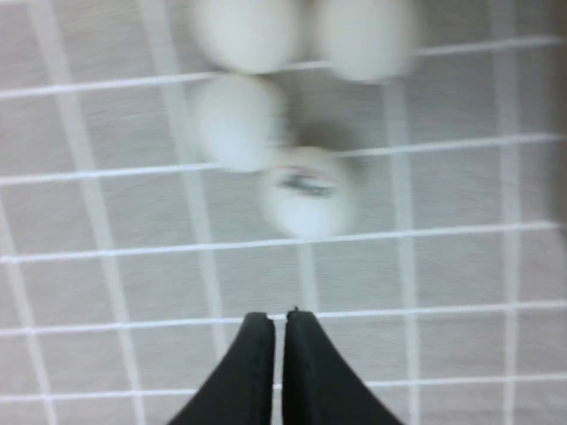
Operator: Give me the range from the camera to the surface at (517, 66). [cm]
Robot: 22.7
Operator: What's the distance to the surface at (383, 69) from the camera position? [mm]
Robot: 197
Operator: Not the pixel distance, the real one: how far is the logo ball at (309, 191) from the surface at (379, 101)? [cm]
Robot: 5.5
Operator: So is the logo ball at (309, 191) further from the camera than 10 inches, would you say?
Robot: No.
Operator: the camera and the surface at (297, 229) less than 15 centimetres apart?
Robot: No.
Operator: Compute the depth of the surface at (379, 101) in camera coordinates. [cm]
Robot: 23.2
